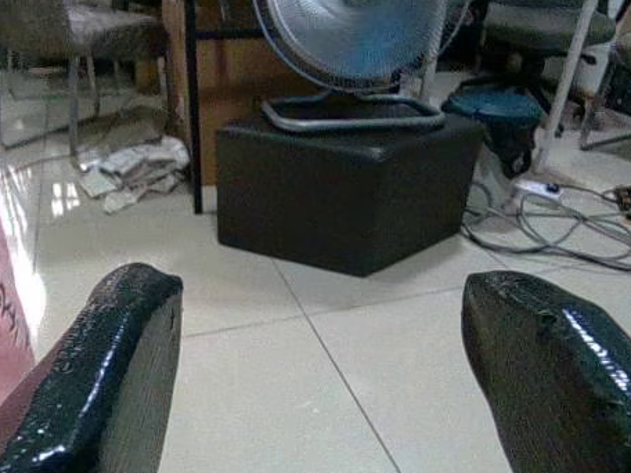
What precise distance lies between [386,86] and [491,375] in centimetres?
117.8

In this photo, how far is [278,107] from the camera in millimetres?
1239

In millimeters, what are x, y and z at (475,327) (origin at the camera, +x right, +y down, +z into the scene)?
(28, 16, 100)

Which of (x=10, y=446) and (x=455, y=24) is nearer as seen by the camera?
(x=10, y=446)

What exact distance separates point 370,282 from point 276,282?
0.200 metres

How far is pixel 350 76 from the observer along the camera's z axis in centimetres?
115.9

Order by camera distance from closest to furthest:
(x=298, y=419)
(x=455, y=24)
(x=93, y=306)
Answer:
(x=93, y=306) < (x=298, y=419) < (x=455, y=24)

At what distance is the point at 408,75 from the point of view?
1.209 metres

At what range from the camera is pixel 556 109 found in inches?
66.75

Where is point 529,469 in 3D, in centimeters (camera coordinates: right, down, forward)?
(3.1, 3.4, 8.2)

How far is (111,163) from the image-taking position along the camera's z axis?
151.0cm

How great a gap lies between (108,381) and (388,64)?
117.0cm

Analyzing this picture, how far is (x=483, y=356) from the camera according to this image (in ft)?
0.314

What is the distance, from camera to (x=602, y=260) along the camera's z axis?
1.328 meters

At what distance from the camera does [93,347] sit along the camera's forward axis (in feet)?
0.216

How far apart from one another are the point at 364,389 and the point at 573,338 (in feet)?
2.978

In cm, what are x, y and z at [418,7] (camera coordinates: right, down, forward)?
(20.1, -44.9, 112.3)

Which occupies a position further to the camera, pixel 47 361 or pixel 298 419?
pixel 298 419

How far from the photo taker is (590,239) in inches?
55.45

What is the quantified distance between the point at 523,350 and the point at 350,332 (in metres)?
0.993

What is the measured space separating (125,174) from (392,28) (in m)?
0.778

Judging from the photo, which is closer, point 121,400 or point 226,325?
point 121,400

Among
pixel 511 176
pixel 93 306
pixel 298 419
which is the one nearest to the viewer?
pixel 93 306
